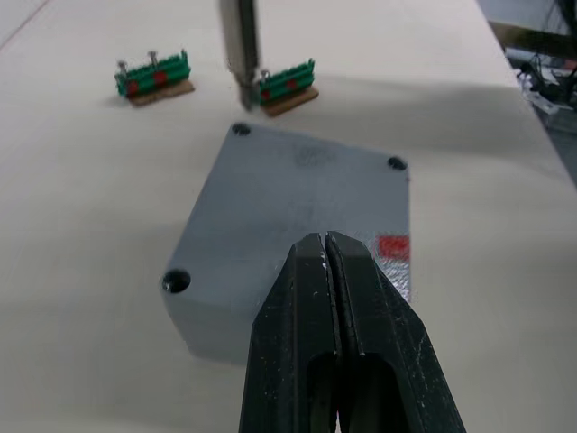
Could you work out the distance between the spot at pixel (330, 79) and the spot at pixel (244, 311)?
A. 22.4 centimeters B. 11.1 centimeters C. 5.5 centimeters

A

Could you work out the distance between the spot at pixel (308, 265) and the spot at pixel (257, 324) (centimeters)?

1.9 centimeters

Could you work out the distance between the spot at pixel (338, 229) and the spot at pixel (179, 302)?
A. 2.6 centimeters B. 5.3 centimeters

B

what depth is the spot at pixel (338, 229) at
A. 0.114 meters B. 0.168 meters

A

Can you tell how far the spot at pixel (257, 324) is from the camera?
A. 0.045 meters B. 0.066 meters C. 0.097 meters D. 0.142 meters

B

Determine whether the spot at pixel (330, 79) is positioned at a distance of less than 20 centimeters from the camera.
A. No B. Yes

A

